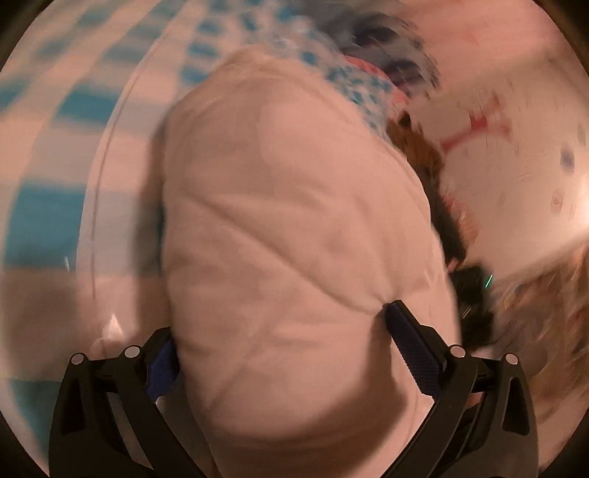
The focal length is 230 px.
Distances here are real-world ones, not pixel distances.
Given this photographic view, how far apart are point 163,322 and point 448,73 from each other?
165.4 centimetres

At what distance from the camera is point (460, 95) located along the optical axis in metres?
1.018

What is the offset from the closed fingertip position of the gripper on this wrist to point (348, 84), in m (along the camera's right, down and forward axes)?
(0.224, -0.656, 0.607)

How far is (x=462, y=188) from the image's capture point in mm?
1099

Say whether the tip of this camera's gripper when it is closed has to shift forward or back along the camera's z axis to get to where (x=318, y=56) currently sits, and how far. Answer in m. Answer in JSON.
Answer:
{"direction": "forward", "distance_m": 0.373}

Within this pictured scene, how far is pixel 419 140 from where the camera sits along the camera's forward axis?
1.030 m

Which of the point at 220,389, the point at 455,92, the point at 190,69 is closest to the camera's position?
the point at 220,389

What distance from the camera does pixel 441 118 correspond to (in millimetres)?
1163

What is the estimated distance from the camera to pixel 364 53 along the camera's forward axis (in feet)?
2.730

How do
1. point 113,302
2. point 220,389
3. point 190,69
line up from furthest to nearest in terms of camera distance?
point 190,69 → point 113,302 → point 220,389

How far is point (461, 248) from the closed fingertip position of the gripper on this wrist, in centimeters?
59.3

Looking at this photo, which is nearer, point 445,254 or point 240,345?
point 240,345

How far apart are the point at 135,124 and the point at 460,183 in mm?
1547

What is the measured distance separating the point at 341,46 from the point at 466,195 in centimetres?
110.1

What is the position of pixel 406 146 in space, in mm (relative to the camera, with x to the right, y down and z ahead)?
(589, -483, 999)

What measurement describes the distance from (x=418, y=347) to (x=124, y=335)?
0.452 feet

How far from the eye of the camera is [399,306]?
0.099 meters

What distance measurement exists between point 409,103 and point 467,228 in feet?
2.717

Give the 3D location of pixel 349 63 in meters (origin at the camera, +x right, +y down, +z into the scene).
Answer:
(0.280, -0.865, 0.841)

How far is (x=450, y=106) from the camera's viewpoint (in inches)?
43.48

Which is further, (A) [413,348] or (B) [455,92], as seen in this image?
(B) [455,92]

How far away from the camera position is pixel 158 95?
0.438 ft

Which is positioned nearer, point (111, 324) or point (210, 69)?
point (111, 324)

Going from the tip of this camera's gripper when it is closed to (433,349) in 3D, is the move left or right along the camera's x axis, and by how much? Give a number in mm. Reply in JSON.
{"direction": "right", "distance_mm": 53}

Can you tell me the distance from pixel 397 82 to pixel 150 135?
143.1 centimetres

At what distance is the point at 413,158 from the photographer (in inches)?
39.42

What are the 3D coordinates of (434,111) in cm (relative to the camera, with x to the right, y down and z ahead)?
(100.0, -90.9, 119.0)
